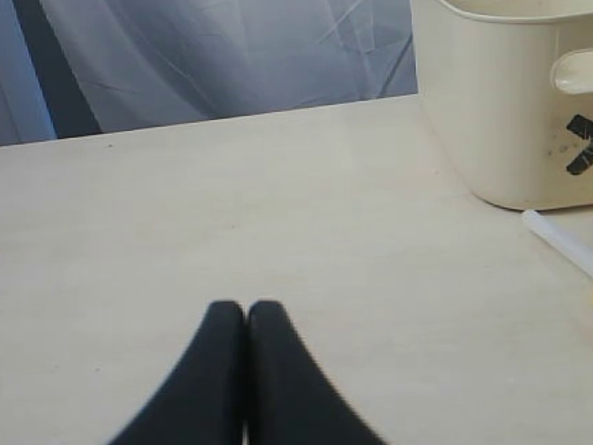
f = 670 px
Prompt: how far between pixel <183, 119> and pixel <162, 273>
In inches, please. Answer in JSON.
Response: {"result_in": 19.2}

Prompt: Give me the range from the camera to pixel <276, 3>. In inches, please. Answer in JSON.
Response: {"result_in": 31.3}

Prompt: Depth reading at pixel <11, 385>, in inches? Answer in JSON.
Response: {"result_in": 15.5}

Prompt: Measure the straight-line distance from pixel <574, 107> to pixel <356, 366>. In inches, please. Answer in JSON.
Response: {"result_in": 8.4}

